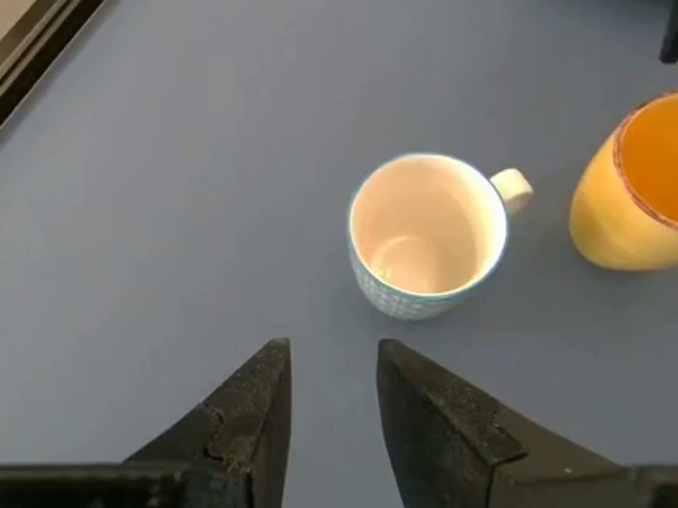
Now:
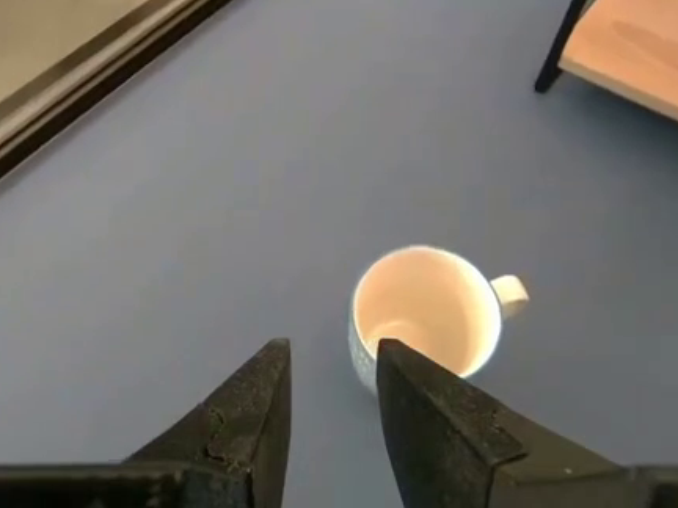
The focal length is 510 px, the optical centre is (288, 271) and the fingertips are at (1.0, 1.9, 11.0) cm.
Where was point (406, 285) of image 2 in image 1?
[403, 198]
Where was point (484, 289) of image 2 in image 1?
[484, 189]
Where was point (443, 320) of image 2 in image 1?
[446, 229]
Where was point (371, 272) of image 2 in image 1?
[364, 189]
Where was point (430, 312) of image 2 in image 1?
[432, 223]
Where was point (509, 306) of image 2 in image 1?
[513, 201]
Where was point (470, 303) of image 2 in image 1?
[471, 207]
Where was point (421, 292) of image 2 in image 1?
[419, 203]
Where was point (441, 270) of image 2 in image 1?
[438, 177]
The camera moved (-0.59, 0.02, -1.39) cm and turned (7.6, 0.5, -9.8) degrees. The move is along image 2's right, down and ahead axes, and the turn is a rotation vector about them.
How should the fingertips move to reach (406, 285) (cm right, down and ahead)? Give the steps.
In image 1: (403, 198)
Lens distortion: small
Without the rotation = (403, 198) rotated by (-7.6, -0.5, 9.8) degrees = (402, 286)
Shift in x = 402 - 406 = -4 px, too small to triangulate
Depth by eye ~ 32.9 cm
Right of the camera = (x - centre x) * depth / focal length = (406 - 288) * 32.9 / 510 = 7.6 cm
Down from the camera = (y - centre y) * depth / focal length = (285 - 271) * 32.9 / 510 = 0.9 cm
From the fingertips = (right, down, depth) - fingertips = (7.6, 0.9, 32.9) - (1.0, 1.9, 11.0) = (6.6, -1.0, 21.9) cm
If I closed now, would that point be between the fingertips? no
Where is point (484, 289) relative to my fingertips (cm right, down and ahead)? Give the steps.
In image 1: (484, 189)
Lens distortion: small
Without the rotation = (484, 189) rotated by (-7.6, -0.5, 9.8) degrees = (483, 291)
Shift in y = 291 - 289 = 2 px, too small to triangulate
Depth by eye ~ 29.1 cm
Right of the camera = (x - centre x) * depth / focal length = (484 - 288) * 29.1 / 510 = 11.2 cm
Down from the camera = (y - centre y) * depth / focal length = (289 - 271) * 29.1 / 510 = 1.0 cm
From the fingertips = (right, down, depth) - fingertips = (11.2, 1.0, 29.1) - (1.0, 1.9, 11.0) = (10.2, -0.9, 18.1) cm
If I closed now, would that point be between the fingertips? no
